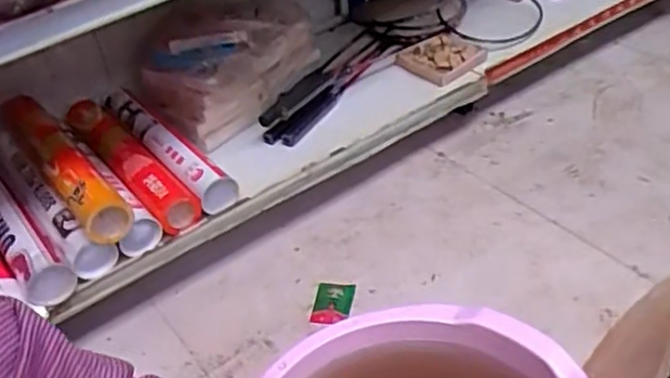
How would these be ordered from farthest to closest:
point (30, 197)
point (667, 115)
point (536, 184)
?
point (667, 115), point (536, 184), point (30, 197)

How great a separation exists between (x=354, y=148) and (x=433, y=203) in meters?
0.168

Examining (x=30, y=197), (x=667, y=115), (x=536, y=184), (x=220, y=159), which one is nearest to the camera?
(x=30, y=197)

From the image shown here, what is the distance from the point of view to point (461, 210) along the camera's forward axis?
1144 mm

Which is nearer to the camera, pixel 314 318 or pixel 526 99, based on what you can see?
pixel 314 318

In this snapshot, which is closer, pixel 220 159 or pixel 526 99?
pixel 220 159

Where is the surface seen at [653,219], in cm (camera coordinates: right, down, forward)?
(52.0, 5.0, 110.1)

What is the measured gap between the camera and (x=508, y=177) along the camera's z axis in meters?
1.215

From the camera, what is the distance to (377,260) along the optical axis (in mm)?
1076

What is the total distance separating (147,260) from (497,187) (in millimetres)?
609

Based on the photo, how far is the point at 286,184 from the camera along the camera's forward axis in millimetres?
1041

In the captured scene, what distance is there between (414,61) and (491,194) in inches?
11.15

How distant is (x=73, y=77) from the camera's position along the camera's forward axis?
1.180 meters

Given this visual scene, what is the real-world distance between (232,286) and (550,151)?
657 millimetres

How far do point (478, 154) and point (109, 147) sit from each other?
0.661 m

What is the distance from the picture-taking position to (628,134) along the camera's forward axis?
1303 mm

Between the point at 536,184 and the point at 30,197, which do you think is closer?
the point at 30,197

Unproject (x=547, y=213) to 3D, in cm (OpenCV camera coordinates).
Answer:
(35.5, 4.2, 112.7)

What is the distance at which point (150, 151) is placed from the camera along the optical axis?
40.71 inches

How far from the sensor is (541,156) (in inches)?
49.43

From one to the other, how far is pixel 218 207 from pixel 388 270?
28.4 centimetres

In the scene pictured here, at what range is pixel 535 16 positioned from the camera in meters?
1.483

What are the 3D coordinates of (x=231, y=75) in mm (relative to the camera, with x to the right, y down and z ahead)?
(-161, -176, 1046)
